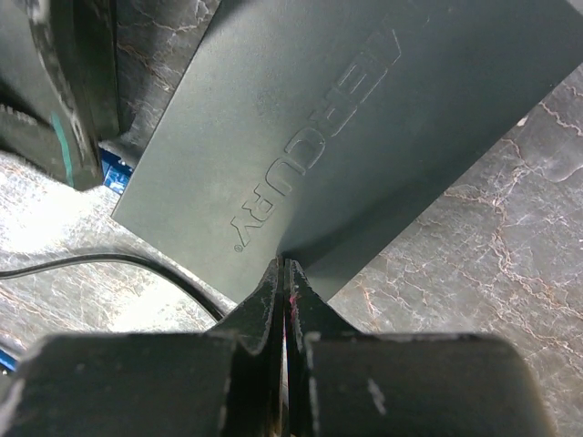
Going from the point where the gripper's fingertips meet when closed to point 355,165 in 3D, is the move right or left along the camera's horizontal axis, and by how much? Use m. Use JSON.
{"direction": "right", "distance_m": 0.026}

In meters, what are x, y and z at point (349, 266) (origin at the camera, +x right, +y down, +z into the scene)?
(0.025, 0.020, 0.150)

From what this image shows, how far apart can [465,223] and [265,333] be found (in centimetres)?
11.8

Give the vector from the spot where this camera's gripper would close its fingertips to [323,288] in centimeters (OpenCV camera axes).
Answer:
(1.7, 0.9, 0.6)

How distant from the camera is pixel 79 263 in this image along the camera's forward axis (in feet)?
0.645

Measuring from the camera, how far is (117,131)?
0.159 m

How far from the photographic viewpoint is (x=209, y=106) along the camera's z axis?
128mm

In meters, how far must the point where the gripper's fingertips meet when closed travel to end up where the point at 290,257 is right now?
0.005

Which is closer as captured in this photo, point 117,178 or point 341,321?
point 341,321

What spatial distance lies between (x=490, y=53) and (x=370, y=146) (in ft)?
0.151

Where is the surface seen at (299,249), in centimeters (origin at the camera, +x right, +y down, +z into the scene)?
(0.4, 1.3, 14.8)

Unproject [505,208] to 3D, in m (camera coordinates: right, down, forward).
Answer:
(0.092, -0.005, 0.152)

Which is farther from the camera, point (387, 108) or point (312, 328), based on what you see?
point (387, 108)

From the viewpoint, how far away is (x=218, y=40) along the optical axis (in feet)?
0.387

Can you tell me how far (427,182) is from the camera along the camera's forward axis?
131mm

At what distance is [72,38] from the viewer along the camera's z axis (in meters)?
0.096

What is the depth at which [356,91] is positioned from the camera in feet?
0.391

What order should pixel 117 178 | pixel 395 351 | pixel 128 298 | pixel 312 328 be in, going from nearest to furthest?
pixel 395 351, pixel 312 328, pixel 117 178, pixel 128 298

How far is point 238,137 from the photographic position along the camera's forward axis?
131 millimetres

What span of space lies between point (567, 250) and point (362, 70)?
123 millimetres

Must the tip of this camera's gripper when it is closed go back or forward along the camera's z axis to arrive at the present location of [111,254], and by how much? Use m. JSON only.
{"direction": "forward", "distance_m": 0.050}

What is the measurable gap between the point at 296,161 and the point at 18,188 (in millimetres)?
160

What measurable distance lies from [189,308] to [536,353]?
0.188m

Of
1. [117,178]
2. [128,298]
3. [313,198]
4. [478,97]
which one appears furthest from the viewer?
[128,298]

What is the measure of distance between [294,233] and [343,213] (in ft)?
0.071

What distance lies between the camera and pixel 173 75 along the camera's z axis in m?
0.151

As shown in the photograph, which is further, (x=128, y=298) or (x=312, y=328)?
(x=128, y=298)
